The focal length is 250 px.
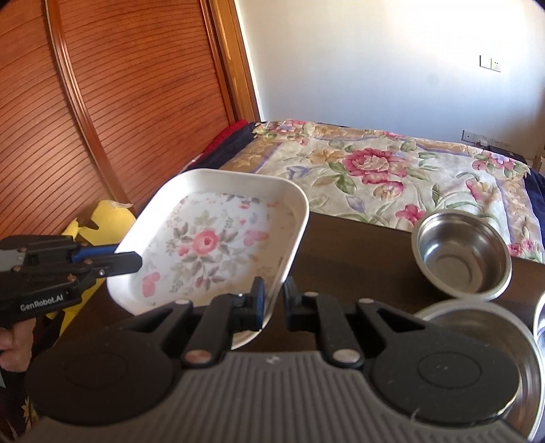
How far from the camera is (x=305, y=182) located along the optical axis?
870 mm

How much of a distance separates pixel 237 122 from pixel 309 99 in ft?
3.000

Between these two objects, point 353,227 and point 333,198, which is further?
point 333,198

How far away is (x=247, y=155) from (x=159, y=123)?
15.24 inches

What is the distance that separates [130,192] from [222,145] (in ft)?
1.483

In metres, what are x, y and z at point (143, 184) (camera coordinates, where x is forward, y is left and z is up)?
(0.826, 0.482, 0.147)

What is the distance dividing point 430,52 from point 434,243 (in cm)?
164.6

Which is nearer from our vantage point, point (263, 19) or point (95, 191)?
point (95, 191)

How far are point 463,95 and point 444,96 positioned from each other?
0.475 ft

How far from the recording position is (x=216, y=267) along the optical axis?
0.552 feet

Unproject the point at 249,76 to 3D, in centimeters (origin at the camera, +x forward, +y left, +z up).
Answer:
(182.5, 21.0, 122.6)

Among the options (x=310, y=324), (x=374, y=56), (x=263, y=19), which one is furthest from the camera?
(x=263, y=19)

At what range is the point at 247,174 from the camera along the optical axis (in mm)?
200

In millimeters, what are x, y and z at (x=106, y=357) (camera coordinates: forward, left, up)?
(47, 43, -34)

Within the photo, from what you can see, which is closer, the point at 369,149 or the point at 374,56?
the point at 369,149

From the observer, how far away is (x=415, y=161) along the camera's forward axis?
2.878 ft

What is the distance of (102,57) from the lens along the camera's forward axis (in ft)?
1.720

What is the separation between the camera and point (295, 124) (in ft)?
4.039

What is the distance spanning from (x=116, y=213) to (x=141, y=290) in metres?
0.565

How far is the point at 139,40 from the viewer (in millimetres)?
610

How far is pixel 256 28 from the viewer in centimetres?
153.5

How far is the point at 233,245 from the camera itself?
0.583 feet

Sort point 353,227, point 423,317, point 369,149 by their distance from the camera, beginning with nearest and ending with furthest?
point 423,317
point 353,227
point 369,149
